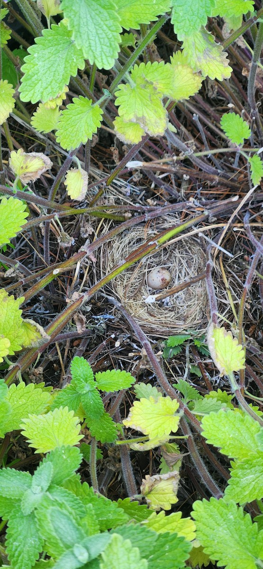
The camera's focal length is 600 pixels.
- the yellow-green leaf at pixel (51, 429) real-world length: 0.041 meters
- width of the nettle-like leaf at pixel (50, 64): 0.038 meters
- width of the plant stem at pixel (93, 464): 0.004 meters
